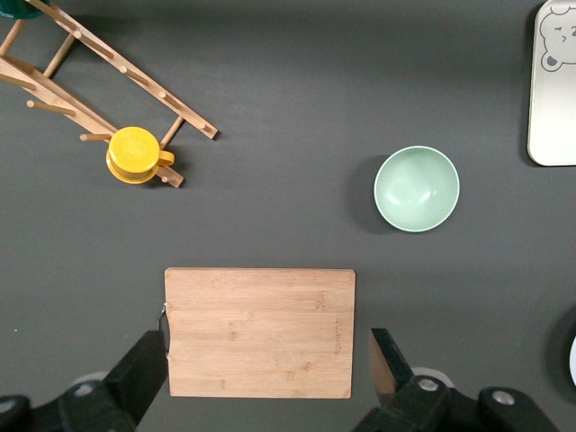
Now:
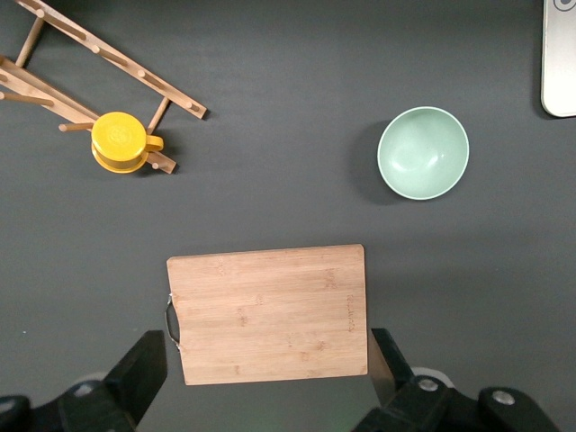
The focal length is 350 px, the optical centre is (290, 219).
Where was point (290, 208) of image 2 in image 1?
[288, 229]
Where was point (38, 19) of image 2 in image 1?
[70, 36]
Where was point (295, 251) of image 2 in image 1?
[289, 271]
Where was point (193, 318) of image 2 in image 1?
[184, 328]
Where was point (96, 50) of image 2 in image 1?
[124, 71]
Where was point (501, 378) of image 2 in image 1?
hidden
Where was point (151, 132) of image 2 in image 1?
[163, 147]
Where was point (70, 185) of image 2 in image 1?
[80, 191]
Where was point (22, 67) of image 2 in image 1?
[49, 77]
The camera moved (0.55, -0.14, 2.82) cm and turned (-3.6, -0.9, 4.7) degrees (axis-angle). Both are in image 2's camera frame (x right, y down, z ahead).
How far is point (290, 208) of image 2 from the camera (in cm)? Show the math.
Match in image 1: (288, 229)
Lens distortion: small
Without the rotation = (288, 229) rotated by (3.6, 0.9, -4.7) degrees = (293, 207)
Parallax in x = 293 - 290 = 3 px, too small to triangulate
Estimated depth: about 58.2 cm
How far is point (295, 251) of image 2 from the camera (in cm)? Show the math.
Match in image 1: (289, 271)
Lens distortion: small
Without the rotation = (289, 271) rotated by (3.6, 0.9, -4.7) degrees = (298, 248)
Parallax in x = 298 - 295 = 3 px, too small to triangulate
Estimated depth: about 58.2 cm
